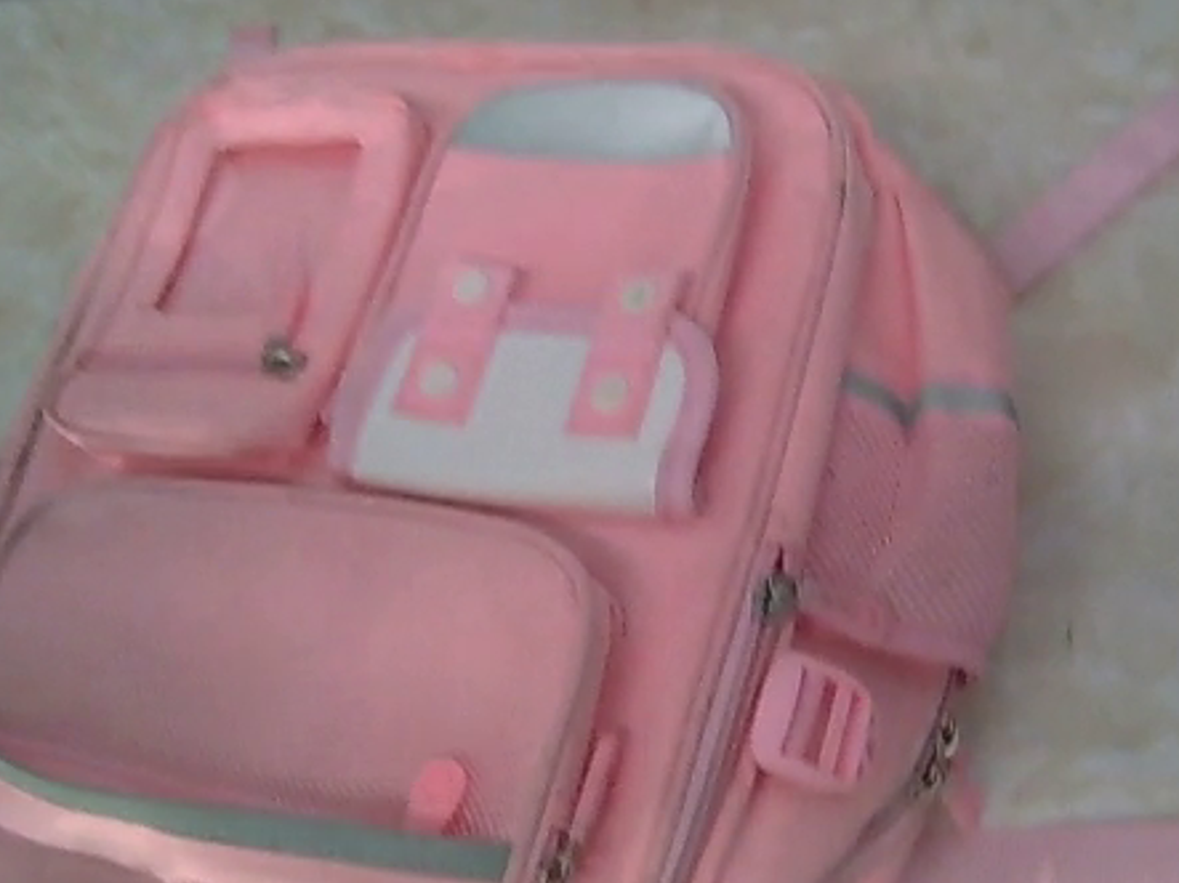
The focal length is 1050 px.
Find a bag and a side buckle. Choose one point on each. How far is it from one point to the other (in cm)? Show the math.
Bag: at (389, 602), depth ≈ 29.9 cm
Side buckle: at (807, 724), depth ≈ 28.6 cm
Offset in the image plane ≈ 12.3 cm
Depth offset = 29.9 - 28.6 = 1.3 cm
Total distance = √(offset in the image plane² + depth offset²) = √(12.3² + 1.3²) = 12.4 cm
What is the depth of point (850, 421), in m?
0.33
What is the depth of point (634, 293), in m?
0.32
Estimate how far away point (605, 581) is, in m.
0.30
